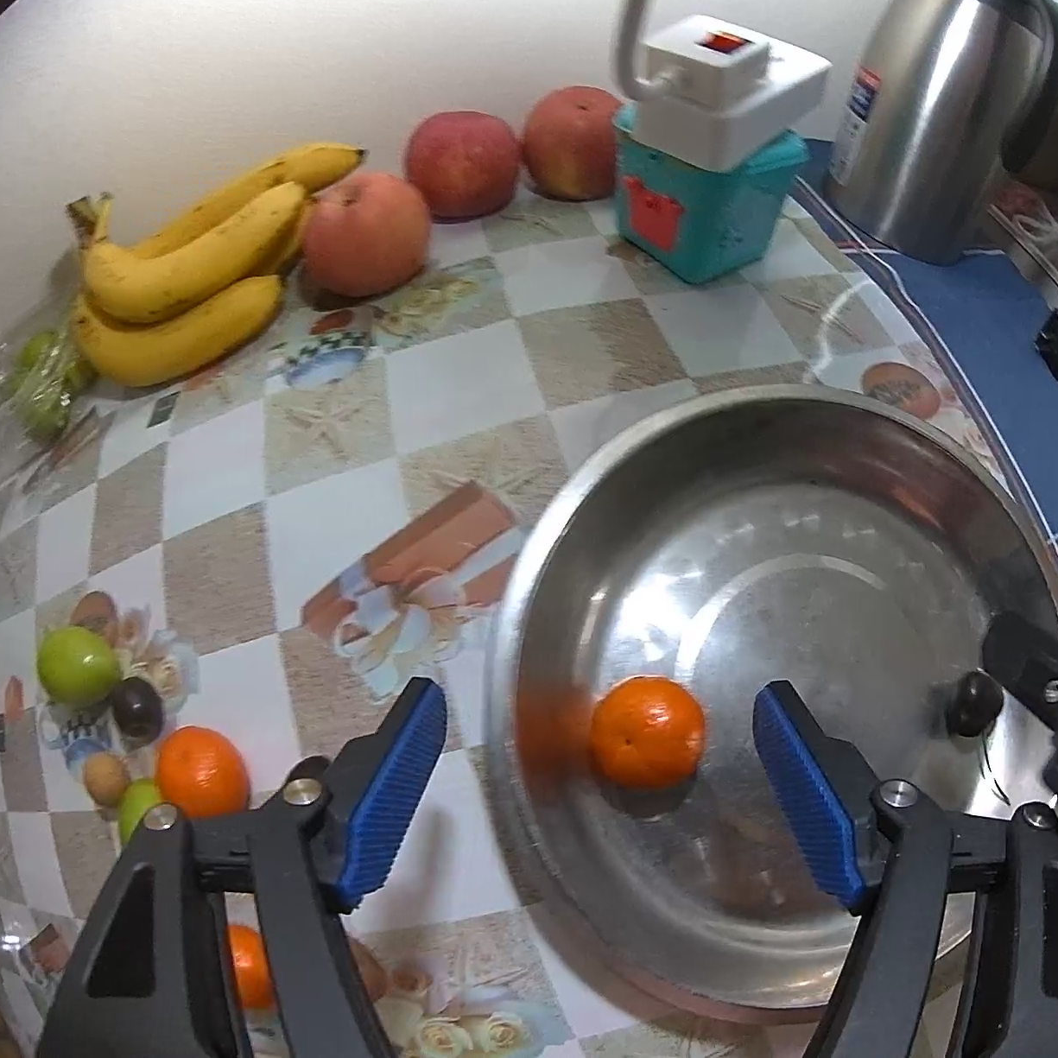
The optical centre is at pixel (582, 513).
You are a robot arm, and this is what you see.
- Please state where the small round orange tangerine is relative to the camera as three numbers (x, y, z) in cm, using axes x right, y down, z forward.
= [1.6, 5.5, 14.8]
